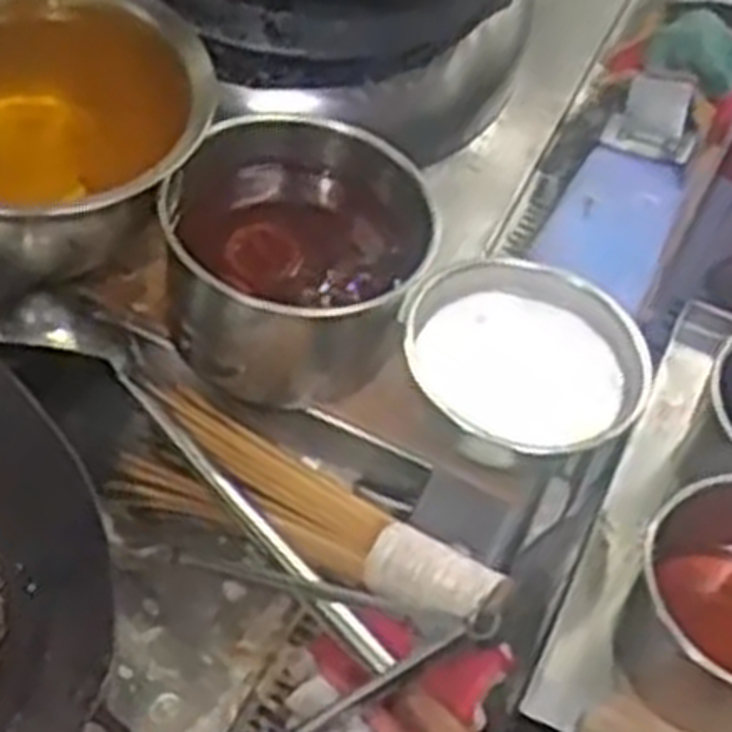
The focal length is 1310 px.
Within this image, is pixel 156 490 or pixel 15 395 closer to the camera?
pixel 15 395

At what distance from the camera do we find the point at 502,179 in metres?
1.320

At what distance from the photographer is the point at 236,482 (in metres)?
0.892

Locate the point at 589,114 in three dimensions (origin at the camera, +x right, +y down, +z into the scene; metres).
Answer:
(0.210, -0.240, 1.288)

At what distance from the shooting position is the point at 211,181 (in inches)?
38.71

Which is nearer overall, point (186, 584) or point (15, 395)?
point (15, 395)

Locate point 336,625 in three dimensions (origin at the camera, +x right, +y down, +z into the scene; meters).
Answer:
(-0.019, 0.167, 0.843)

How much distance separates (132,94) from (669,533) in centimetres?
50.1

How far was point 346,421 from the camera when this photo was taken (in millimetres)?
961

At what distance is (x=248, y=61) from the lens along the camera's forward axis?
1.081m

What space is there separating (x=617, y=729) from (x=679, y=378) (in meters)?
0.334

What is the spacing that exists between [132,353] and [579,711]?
39.1cm

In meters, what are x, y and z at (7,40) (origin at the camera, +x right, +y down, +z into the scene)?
(-0.269, -0.245, 0.968)

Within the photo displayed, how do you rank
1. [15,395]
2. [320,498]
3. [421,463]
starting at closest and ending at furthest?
[15,395]
[320,498]
[421,463]

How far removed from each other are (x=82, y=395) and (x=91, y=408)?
0.047 feet

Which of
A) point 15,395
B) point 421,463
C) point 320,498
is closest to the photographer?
point 15,395

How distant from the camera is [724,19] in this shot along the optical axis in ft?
3.904

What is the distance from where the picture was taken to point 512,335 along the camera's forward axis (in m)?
0.946

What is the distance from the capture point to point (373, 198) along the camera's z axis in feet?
3.181

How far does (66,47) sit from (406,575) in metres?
0.469

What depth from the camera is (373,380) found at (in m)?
0.925

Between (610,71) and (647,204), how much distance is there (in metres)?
0.168
